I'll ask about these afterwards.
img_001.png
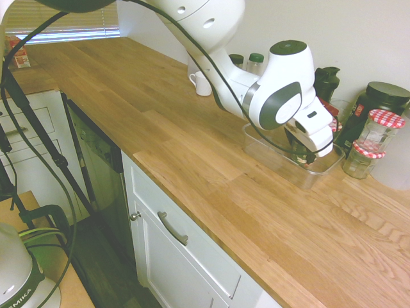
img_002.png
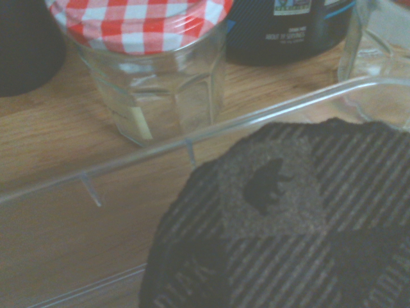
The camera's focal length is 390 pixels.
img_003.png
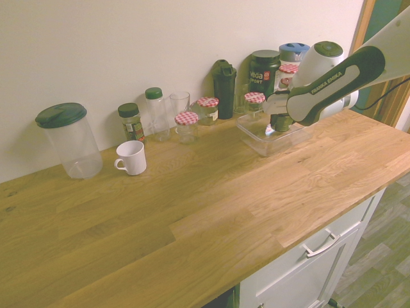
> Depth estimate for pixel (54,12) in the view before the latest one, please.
189 millimeters
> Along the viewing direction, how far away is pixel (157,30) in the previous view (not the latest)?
182 millimeters
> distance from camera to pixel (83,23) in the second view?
184 millimeters
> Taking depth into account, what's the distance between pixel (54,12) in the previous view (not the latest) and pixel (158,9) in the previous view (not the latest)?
51 millimeters
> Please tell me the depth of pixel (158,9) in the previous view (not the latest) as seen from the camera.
185 millimeters
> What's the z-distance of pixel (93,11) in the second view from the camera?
184 millimeters
